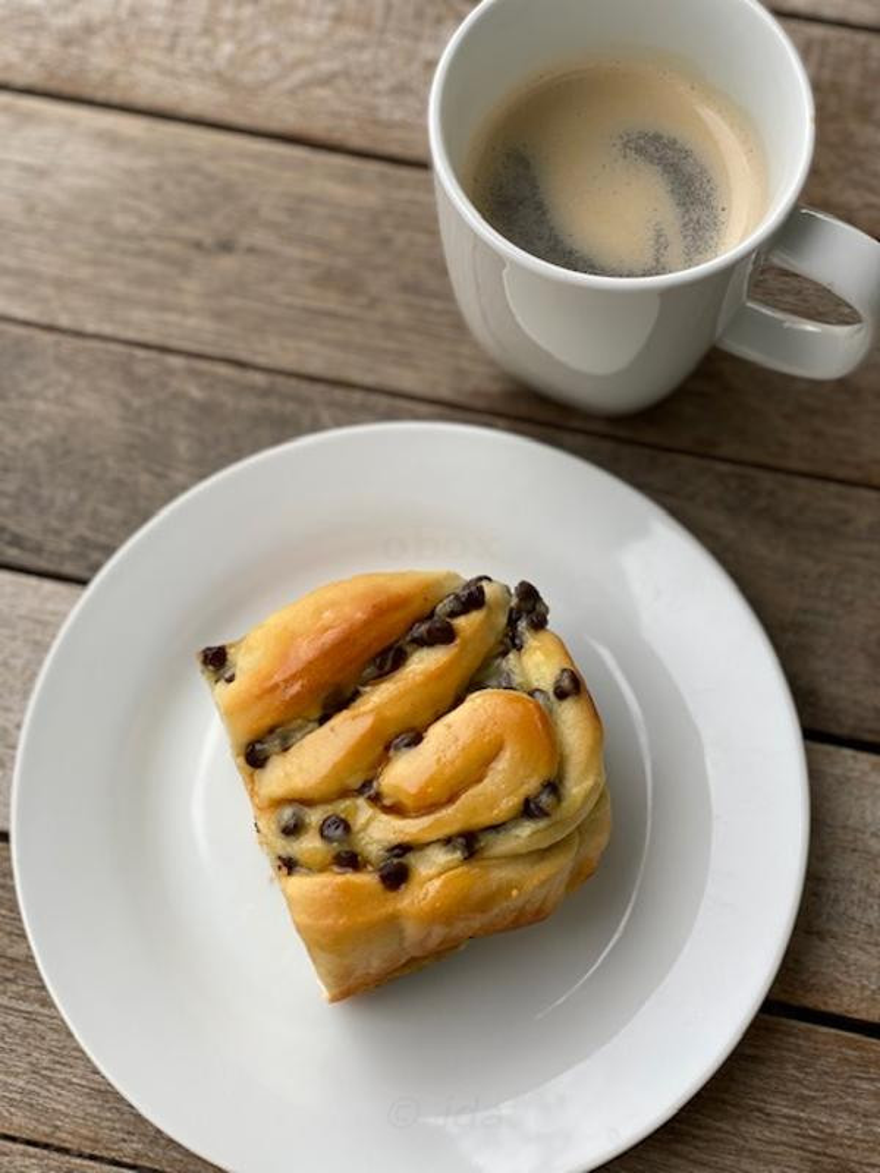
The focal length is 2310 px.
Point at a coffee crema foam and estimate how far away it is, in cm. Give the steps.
Pixel: (619, 170)
Edge pixels: (467, 164), (766, 176)
Apparent size = √((766 - 467)² + (176 - 164)²) = 299 px
Real size ≈ 7.4 cm
Distance from the camera = focal length · real size / apparent size = 2310 · 7.4 / 299 = 57.2 cm
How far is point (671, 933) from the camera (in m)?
0.565
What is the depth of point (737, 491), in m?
0.612
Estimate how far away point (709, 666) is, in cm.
57.9
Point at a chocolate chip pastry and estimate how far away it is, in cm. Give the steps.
Pixel: (412, 764)
Edge pixels: (357, 576), (465, 940)
Apparent size = √((465 - 357)² + (940 - 576)²) = 380 px
Real size ≈ 8.8 cm
Distance from the camera = focal length · real size / apparent size = 2310 · 8.8 / 380 = 53.5 cm
